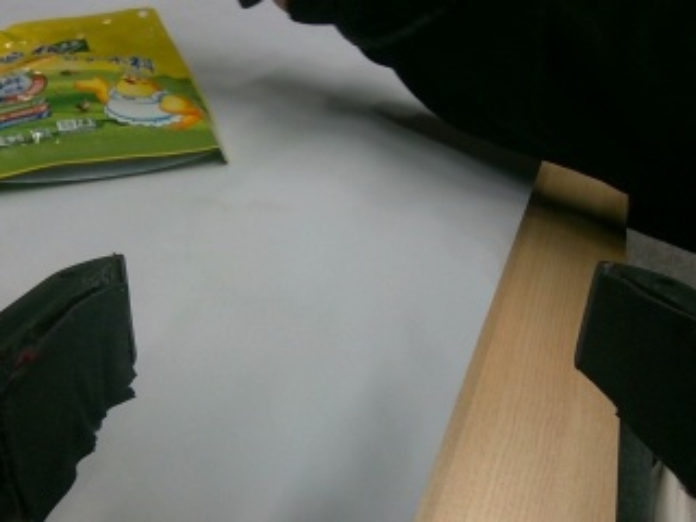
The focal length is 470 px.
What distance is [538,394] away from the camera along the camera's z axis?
0.761 feet

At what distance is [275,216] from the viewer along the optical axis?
0.253m

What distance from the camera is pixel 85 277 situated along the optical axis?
0.072 metres

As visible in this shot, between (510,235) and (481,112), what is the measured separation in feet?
0.274

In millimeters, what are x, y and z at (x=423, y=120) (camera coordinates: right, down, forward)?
(58, -110, 374)

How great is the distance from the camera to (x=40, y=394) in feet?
0.193

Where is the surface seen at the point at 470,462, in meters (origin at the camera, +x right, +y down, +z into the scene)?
(0.050, 0.083, 0.198)

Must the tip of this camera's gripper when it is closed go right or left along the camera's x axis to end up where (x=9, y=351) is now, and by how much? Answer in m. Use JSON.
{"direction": "left", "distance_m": 0.042}

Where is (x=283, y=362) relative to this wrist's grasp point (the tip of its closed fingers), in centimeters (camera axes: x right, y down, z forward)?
(-2.7, 3.3, 7.5)

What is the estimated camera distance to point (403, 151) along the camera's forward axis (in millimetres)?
332

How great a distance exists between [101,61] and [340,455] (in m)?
0.287

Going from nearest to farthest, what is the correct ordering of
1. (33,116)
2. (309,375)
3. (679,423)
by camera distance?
(679,423), (309,375), (33,116)

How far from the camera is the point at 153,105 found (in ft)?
0.892

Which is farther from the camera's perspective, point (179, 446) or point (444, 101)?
point (444, 101)

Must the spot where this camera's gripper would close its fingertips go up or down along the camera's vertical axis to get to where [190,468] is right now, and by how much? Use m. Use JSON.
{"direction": "down", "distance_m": 0.061}

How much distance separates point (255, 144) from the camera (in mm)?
299

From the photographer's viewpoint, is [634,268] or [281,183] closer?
[634,268]

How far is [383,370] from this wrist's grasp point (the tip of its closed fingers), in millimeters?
93

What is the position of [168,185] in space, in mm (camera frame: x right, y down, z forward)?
(-98, -41, 251)

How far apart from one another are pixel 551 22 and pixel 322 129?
0.149 m

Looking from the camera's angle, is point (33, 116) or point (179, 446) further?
point (33, 116)

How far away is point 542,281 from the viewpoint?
0.969ft

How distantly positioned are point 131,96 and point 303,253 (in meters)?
0.149

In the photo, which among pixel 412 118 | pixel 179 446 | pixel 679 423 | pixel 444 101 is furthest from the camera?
pixel 412 118

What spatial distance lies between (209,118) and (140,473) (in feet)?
0.722

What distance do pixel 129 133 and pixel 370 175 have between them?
144 millimetres

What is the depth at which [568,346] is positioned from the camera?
0.854 ft
